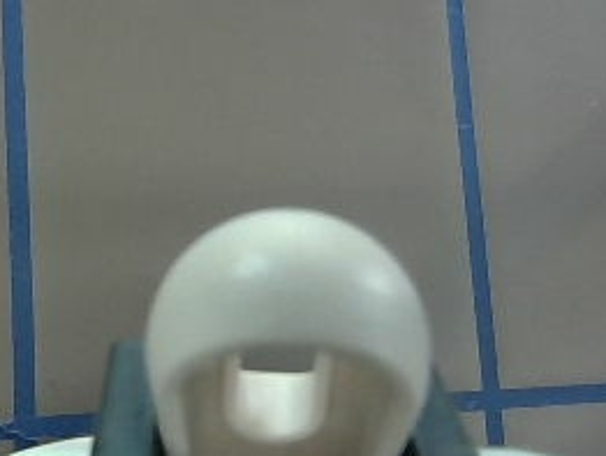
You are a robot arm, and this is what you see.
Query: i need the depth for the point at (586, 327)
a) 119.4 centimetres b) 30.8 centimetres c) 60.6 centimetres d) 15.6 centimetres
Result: c
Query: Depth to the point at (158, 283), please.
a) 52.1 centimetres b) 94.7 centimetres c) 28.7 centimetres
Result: a
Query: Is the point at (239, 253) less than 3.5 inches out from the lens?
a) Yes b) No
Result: b
